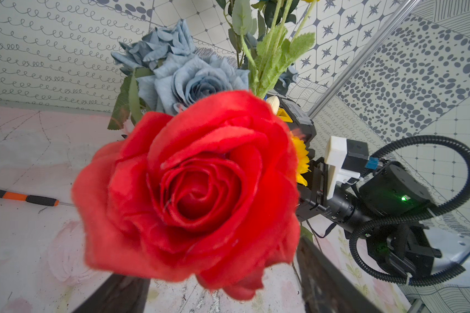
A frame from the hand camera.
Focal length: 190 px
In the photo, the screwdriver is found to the left of the gripper.
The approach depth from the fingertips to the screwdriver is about 0.20 m.
